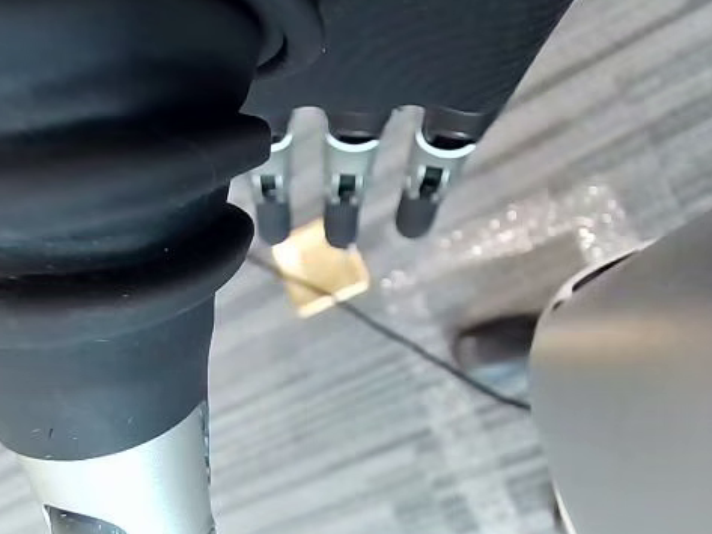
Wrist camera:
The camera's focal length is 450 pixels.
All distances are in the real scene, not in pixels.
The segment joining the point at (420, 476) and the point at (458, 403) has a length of 117 mm.
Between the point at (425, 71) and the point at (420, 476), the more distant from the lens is the point at (420, 476).
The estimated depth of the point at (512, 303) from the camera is 614 mm.
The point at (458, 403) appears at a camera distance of 611 mm.
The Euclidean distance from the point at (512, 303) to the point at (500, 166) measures 184 mm.
